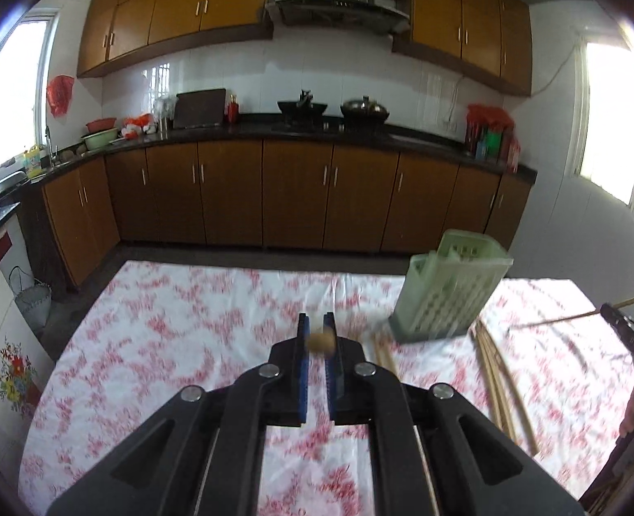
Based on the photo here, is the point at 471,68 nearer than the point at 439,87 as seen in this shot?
Yes

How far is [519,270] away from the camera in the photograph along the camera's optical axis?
151.5 cm

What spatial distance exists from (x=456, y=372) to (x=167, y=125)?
2184 millimetres

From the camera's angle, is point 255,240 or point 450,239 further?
point 255,240

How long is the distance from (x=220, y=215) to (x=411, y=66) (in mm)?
1779

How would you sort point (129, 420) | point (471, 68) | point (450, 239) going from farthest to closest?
point (471, 68), point (450, 239), point (129, 420)

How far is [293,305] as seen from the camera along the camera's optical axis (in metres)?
0.362

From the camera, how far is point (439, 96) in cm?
153.3

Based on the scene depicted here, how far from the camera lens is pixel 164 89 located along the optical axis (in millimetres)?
1406

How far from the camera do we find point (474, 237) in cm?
29.4

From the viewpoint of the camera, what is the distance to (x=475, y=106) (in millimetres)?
1487

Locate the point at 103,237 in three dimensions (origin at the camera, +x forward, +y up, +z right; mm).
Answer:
(1274, 143, -1466)

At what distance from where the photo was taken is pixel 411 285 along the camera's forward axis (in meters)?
0.294

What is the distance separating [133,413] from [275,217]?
53.11 inches

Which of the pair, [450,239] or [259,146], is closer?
[450,239]

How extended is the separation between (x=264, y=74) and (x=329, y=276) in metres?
1.739

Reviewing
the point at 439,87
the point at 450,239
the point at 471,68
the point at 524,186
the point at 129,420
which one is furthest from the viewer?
the point at 439,87

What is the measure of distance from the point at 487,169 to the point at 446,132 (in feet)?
1.977

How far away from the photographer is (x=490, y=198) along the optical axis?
1.410 meters

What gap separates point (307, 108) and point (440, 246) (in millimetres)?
1295

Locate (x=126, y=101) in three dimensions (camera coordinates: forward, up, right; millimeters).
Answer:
(1397, 1358, -1647)

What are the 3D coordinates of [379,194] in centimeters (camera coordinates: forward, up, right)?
(140.8, 37.2, 36.6)

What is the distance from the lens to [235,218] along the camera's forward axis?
1450mm
